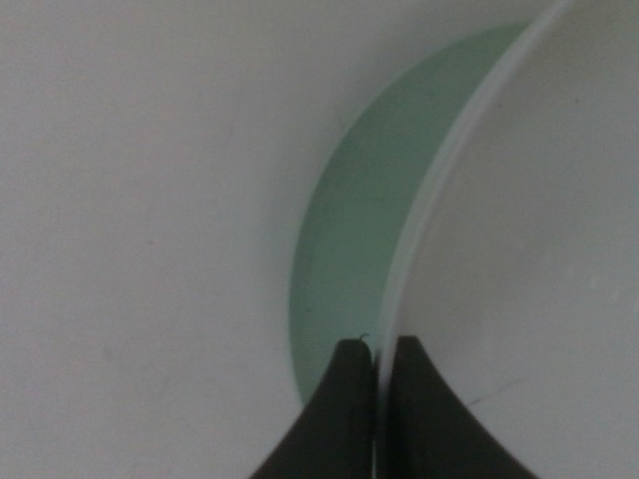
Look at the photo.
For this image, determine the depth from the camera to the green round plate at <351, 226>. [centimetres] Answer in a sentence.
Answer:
That's 21.2 centimetres.
